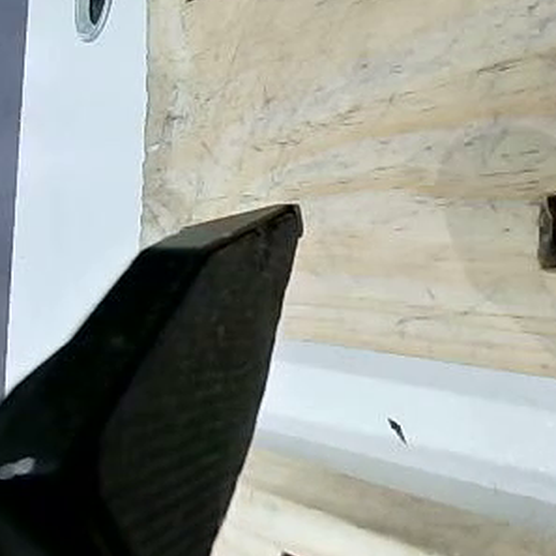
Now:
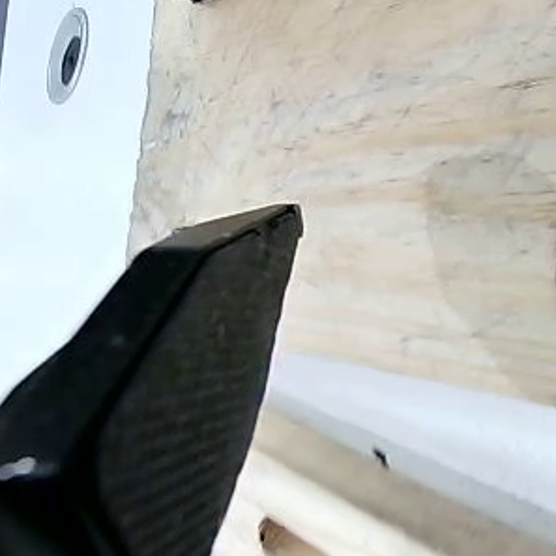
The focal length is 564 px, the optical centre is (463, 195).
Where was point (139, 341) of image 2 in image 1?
on the gripper
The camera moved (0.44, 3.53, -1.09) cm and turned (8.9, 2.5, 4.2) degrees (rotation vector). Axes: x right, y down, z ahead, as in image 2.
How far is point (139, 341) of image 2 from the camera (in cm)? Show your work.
Same point in image 1: it moves with the camera, so can't triangulate
Estimated depth ≈ 5.8 cm
